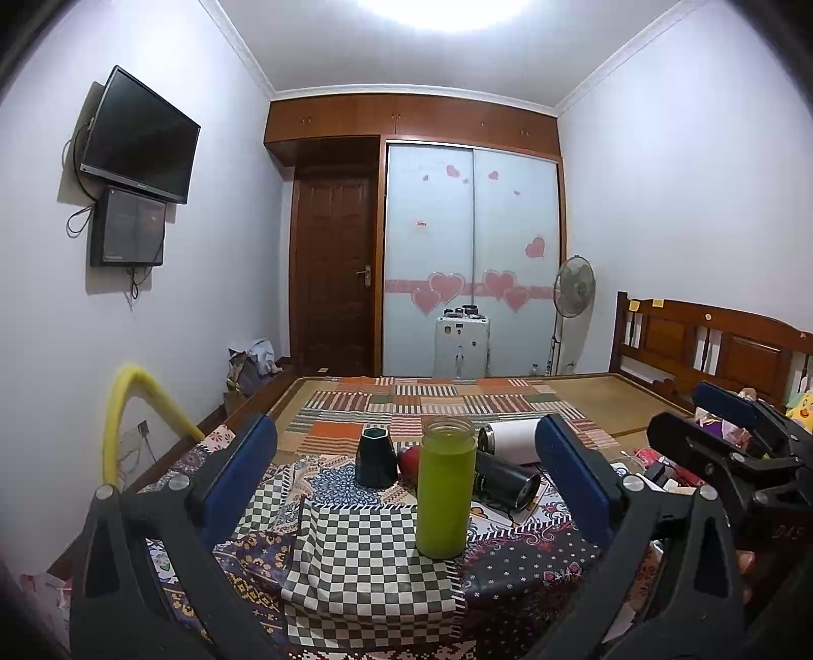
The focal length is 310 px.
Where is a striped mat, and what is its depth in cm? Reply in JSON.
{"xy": [432, 401], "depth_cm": 129.3}
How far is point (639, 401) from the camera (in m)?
1.176
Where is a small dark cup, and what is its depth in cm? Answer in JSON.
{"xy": [376, 457], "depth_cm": 45.2}
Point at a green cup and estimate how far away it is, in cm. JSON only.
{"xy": [446, 490], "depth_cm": 28.3}
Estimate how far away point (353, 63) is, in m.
1.679
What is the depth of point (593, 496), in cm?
6.6
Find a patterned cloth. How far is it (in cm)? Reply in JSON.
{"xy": [356, 559], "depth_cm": 29.2}
